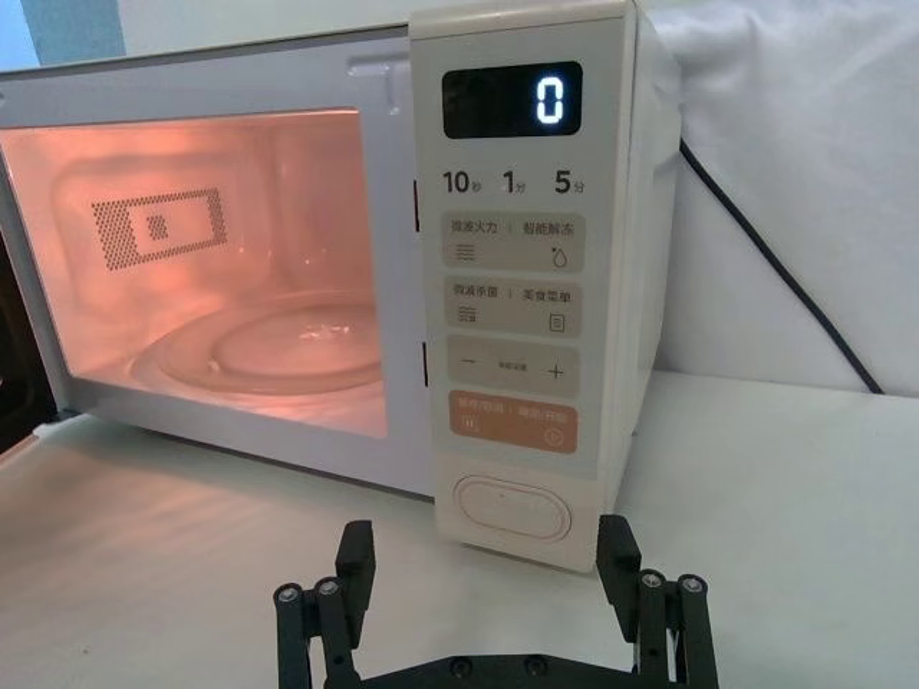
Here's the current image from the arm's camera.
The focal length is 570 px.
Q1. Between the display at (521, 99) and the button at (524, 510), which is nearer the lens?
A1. the display

